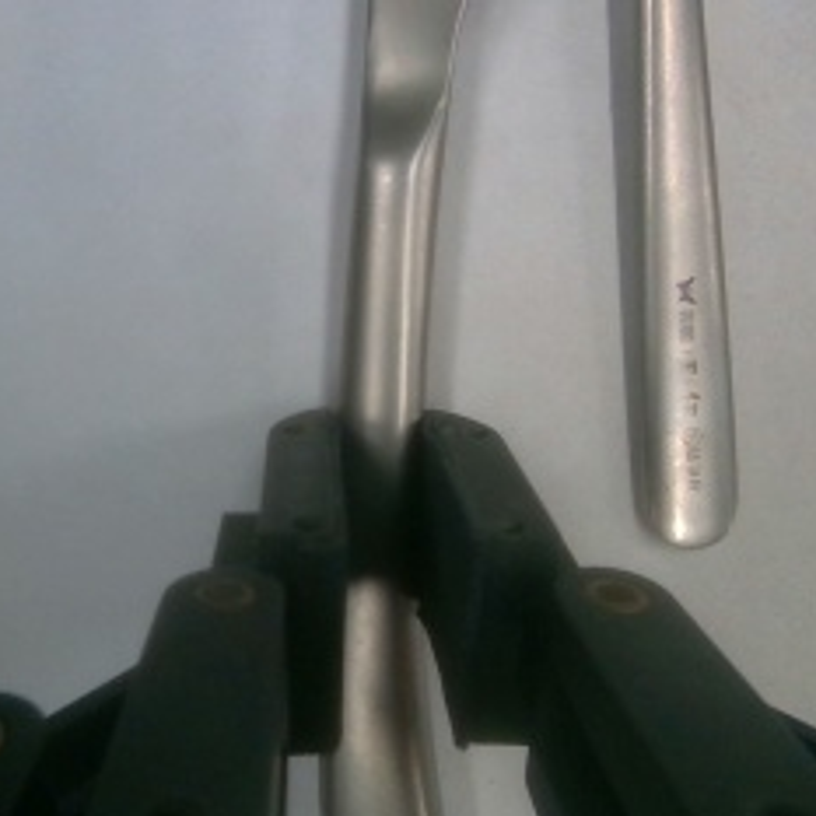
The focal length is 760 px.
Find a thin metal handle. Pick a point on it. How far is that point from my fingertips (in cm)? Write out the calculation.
Where the fingertips would meet: at (370, 465), depth ≈ 11.2 cm
Thin metal handle: at (684, 323), depth ≈ 10.9 cm
Forward = object depth - fingertip depth = 10.9 - 11.2 = -0.3 cm
Right of the fingertips ≈ 4.5 cm
Down from the fingertips ≈ -2.0 cm
Distance = √(forward² + right² + down²) = √((-0.3)² + 4.5² + (-2.0)²) = 4.9 cm
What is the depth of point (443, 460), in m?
0.082
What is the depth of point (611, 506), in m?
0.112
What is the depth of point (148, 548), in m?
0.114
